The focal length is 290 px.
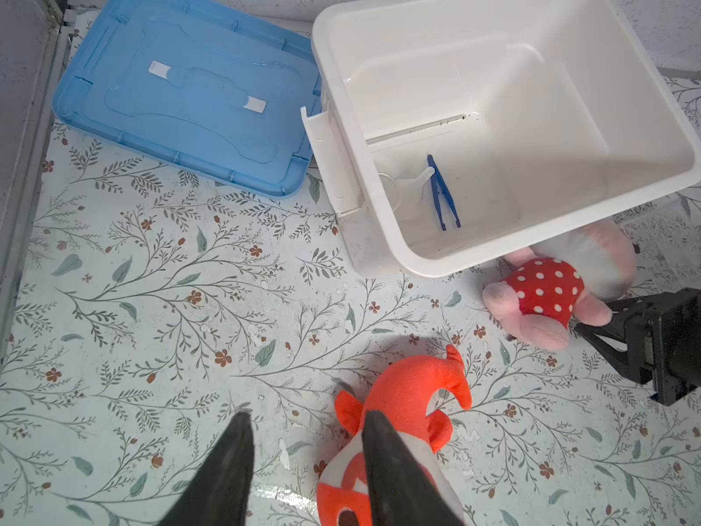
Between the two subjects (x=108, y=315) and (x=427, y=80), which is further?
(x=427, y=80)

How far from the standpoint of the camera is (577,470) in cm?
41.0

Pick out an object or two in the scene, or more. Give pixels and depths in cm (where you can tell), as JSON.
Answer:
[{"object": "dark blue tweezers", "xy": [442, 187], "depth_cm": 44.5}, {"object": "white bin", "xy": [599, 114], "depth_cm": 36.9}, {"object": "thin rod", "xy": [415, 128], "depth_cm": 46.2}, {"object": "clear round glassware", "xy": [403, 191]}, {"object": "orange plush fish", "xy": [408, 410], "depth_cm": 30.5}]

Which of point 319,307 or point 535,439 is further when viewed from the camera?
point 535,439

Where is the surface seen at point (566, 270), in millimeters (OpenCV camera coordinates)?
(254, 8, 392)

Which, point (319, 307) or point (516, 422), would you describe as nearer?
point (319, 307)

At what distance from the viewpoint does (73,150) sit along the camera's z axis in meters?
0.33

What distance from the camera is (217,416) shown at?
0.32 metres

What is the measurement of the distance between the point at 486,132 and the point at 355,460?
1.534ft

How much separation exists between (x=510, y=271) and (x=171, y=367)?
1.508 ft

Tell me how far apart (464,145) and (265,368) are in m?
0.42

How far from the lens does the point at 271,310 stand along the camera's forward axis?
0.35 meters

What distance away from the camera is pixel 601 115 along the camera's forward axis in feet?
1.21

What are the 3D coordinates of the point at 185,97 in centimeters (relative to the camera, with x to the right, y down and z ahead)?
(-22.9, -21.4, 37.8)

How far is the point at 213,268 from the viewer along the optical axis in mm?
348

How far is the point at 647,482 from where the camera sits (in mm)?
430

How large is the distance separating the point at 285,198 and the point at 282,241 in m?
0.05

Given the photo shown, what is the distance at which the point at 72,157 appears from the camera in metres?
0.33
